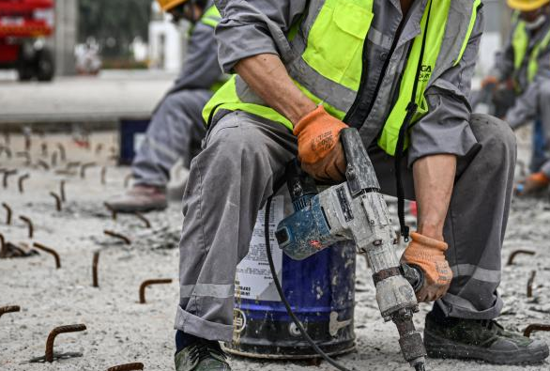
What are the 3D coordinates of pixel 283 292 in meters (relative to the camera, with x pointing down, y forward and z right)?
(0.33, 3.11, 0.03)

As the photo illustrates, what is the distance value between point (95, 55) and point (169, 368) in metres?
28.5

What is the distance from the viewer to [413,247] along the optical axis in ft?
9.52

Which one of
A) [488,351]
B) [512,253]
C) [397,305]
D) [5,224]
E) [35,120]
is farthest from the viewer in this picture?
[35,120]

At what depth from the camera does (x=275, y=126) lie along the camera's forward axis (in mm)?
2977

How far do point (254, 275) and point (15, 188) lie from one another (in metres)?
4.28

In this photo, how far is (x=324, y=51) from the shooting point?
2989 mm

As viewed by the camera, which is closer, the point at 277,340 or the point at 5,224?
the point at 277,340

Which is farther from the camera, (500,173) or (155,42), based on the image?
(155,42)

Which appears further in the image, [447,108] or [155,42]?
[155,42]

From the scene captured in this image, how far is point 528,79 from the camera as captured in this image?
25.3ft

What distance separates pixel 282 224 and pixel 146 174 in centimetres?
333

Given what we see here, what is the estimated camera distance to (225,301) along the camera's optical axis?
9.37 feet

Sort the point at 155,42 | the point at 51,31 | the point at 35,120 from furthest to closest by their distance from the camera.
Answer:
the point at 155,42, the point at 51,31, the point at 35,120

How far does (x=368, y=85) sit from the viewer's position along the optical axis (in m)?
3.06

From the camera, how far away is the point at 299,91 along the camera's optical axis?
288 cm

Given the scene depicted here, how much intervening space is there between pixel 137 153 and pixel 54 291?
2.28 metres

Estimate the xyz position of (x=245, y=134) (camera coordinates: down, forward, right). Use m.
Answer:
(-0.14, 2.85, -0.08)

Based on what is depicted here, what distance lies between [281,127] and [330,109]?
16 centimetres

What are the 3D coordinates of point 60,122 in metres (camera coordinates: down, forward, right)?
(-0.68, 11.00, -2.29)

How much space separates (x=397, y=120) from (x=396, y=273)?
0.55 m

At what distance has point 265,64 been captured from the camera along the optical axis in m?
2.89

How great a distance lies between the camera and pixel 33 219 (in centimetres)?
585
